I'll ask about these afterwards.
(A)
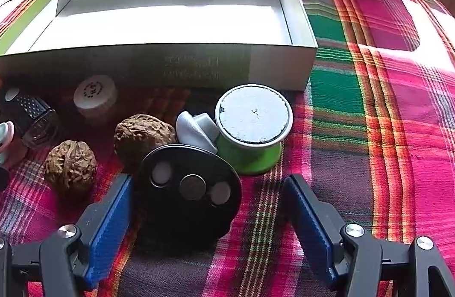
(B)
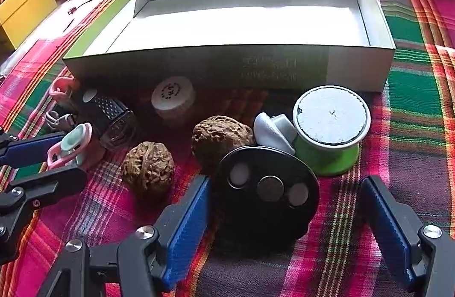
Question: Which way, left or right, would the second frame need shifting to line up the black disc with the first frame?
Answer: left

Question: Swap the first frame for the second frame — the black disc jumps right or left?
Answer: right

